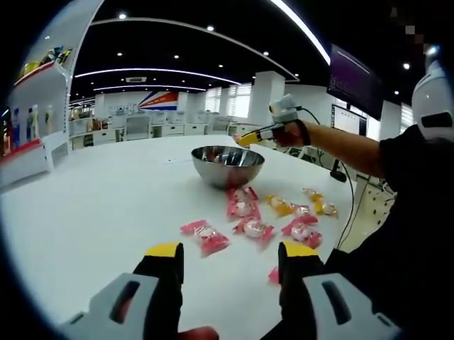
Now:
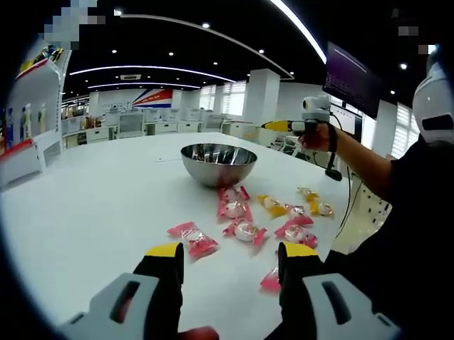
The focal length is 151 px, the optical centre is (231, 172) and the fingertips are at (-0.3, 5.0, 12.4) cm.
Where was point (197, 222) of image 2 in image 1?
[209, 220]
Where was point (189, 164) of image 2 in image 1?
[199, 165]
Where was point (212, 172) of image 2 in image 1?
[222, 173]
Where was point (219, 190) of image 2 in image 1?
[228, 190]
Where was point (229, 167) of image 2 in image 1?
[237, 168]
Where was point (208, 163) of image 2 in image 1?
[217, 165]
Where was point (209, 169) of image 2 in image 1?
[218, 170]
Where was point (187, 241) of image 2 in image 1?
[199, 237]
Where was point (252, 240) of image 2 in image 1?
[261, 237]
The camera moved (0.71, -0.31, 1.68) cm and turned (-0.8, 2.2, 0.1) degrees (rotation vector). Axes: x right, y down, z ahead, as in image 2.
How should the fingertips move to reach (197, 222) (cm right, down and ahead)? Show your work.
Same point in image 1: (209, 220)
Lens distortion: small
Corrected for the turn = (209, 220) rotated by (0.8, -2.2, -0.1) degrees = (203, 218)
Parallax in x = 203 - 197 = 6 px, too small to triangulate
Depth ~ 26.2 cm
Right of the camera ~ -6.3 cm
Down from the camera ~ 9.2 cm
Offset = (right, down, depth) - fingertips = (-6.3, 9.2, 26.2) - (-0.3, 5.0, 12.4) = (-6.0, 4.2, 13.8) cm
Would the fingertips close on that exact spot? no
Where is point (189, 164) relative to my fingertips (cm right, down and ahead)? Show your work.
Same point in image 1: (199, 165)
Lens distortion: small
Corrected for the turn = (199, 165) rotated by (0.8, -2.2, -0.1) degrees = (193, 163)
Parallax in x = 193 - 189 = 4 px, too small to triangulate
Depth ~ 32.6 cm
Right of the camera ~ -9.4 cm
Down from the camera ~ -1.8 cm
Offset = (right, down, depth) - fingertips = (-9.4, -1.8, 32.6) - (-0.3, 5.0, 12.4) = (-9.1, -6.8, 20.2) cm
Would the fingertips close on that exact spot? no
